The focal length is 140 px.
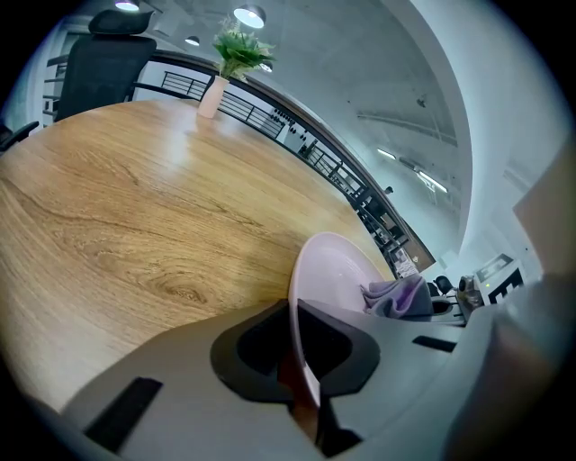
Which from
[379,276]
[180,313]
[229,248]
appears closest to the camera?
[180,313]

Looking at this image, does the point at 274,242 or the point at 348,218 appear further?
the point at 348,218

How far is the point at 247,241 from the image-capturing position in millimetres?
139

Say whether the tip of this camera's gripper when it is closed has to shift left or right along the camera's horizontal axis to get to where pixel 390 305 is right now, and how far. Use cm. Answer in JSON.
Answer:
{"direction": "right", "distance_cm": 14.0}

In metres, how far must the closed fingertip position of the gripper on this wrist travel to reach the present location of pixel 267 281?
0.031

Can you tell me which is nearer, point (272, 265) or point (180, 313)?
point (180, 313)

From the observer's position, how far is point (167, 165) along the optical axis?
12.6cm

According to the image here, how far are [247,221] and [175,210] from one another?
7.6cm

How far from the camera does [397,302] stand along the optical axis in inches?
6.08

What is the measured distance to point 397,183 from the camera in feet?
13.223

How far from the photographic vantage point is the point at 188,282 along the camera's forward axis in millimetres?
81

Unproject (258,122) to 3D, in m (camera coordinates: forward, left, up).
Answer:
(4.160, 1.061, 4.101)

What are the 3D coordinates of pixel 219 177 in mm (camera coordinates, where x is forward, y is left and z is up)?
(173, 96, 78)

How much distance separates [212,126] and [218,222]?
35.1 centimetres

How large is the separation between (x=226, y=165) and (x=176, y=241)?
16.8cm

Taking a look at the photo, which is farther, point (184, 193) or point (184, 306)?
point (184, 193)

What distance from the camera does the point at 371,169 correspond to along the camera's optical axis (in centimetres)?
473.3

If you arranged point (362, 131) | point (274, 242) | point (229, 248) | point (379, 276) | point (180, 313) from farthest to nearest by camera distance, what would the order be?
point (362, 131)
point (379, 276)
point (274, 242)
point (229, 248)
point (180, 313)

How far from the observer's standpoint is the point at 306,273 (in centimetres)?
14.1

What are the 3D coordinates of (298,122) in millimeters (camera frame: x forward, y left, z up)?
(626, -60, 610)

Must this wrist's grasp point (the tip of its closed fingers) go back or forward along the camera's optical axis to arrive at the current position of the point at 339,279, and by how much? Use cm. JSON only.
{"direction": "forward", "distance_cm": 6.6}

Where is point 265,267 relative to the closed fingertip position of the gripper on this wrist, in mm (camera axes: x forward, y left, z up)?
(22, 30, 18)

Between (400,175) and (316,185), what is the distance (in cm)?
557.0

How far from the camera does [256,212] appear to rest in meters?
0.176

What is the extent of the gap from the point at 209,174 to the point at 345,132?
6035mm

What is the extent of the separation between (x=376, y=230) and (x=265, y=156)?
2.433 m

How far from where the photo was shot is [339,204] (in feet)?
1.802
